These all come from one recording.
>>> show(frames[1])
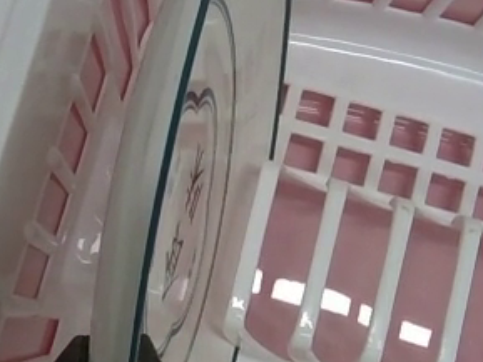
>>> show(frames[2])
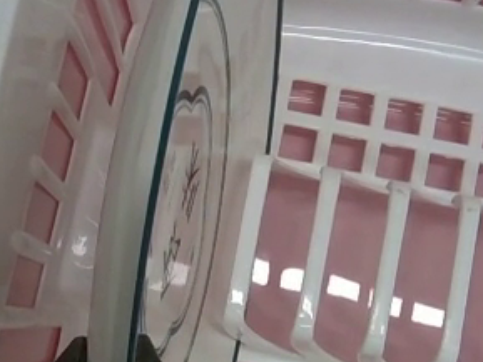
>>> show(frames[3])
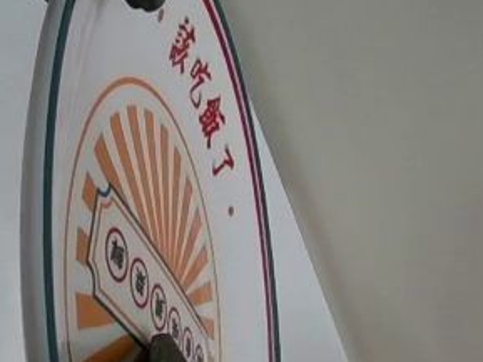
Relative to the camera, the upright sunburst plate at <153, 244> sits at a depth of 15 centimeters.
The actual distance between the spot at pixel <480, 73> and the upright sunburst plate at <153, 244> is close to 33 centimeters.
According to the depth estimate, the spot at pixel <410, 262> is 50 centimeters from the camera.
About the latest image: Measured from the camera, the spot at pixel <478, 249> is 47 centimeters away.
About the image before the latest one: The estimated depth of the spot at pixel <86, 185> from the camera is 20 centimeters.
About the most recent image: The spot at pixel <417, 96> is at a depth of 45 centimeters.
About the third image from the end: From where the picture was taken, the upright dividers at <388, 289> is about 27 centimeters away.
